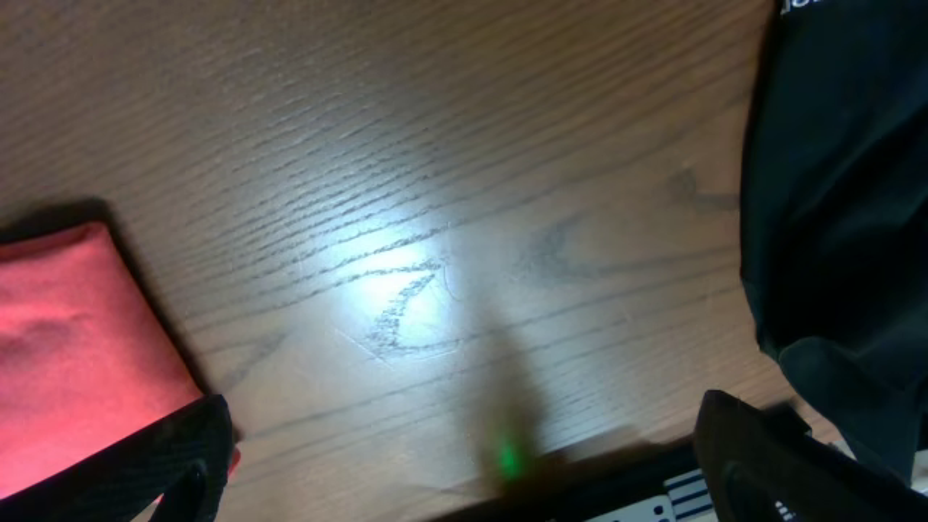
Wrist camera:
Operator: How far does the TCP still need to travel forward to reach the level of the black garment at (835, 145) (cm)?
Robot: Approx. 13.6 cm.
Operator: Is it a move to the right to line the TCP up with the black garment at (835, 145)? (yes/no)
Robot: Yes
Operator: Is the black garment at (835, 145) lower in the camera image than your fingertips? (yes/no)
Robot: No.
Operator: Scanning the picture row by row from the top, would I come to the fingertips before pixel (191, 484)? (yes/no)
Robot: Yes.
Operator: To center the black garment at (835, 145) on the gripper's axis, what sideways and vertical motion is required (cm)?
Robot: Right by 16.5 cm; up by 3.1 cm.
